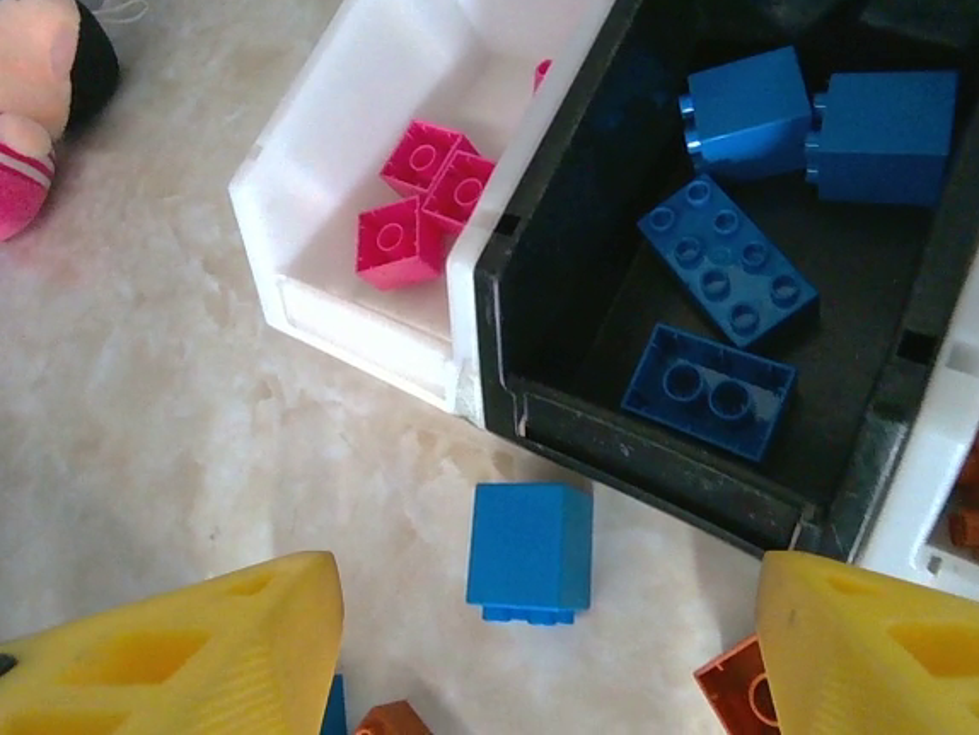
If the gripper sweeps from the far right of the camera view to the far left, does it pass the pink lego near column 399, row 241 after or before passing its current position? after
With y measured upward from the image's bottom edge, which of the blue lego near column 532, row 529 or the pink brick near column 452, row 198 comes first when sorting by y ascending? the blue lego
